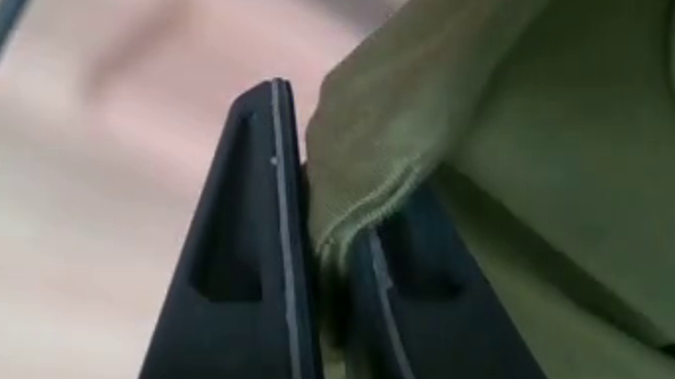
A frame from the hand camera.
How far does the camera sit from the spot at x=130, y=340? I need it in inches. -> 37.3 inches
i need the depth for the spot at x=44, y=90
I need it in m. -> 0.663 meters
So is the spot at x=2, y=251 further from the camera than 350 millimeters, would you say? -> yep
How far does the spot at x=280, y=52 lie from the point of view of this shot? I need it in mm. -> 759 millimeters
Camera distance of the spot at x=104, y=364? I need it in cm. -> 96.5 centimeters
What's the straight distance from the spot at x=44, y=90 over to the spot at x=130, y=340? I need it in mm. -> 434 millimeters
